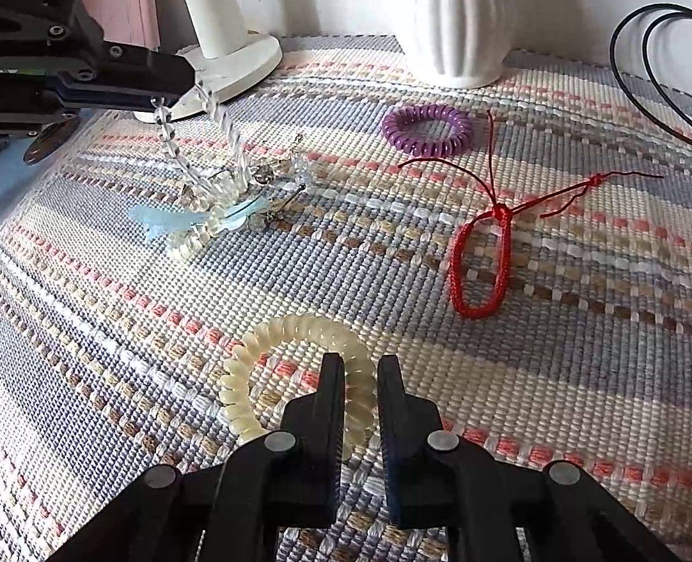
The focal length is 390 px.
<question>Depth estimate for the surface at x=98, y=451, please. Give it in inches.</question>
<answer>5.5 in.</answer>
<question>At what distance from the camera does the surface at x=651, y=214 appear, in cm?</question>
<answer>16.3 cm.</answer>
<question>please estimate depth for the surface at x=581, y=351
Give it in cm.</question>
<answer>Maybe 13.4 cm.</answer>
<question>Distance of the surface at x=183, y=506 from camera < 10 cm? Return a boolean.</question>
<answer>true</answer>
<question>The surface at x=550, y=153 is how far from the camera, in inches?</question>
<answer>Around 8.0 in.</answer>
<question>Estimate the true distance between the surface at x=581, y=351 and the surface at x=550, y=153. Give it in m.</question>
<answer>Straight line: 0.127 m.</answer>
